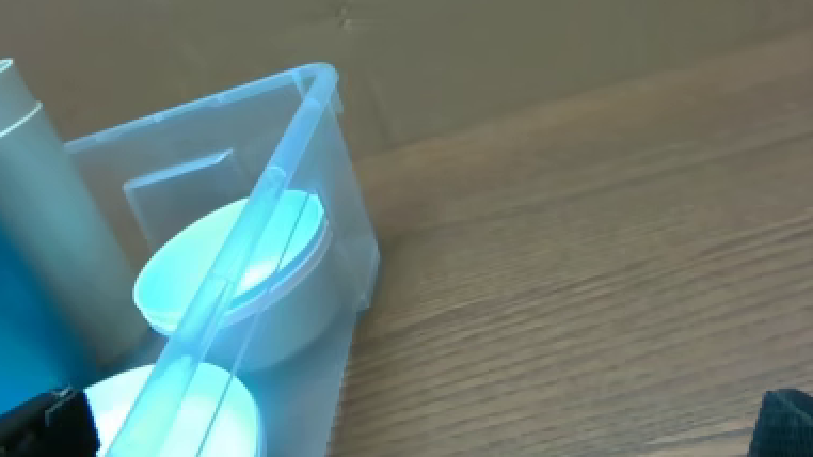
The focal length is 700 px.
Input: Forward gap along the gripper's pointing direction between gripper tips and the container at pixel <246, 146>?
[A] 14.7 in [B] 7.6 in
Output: [A]
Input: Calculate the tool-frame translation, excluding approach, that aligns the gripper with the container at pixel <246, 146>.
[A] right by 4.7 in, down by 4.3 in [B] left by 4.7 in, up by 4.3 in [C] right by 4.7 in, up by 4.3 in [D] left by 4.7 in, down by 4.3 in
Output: [D]
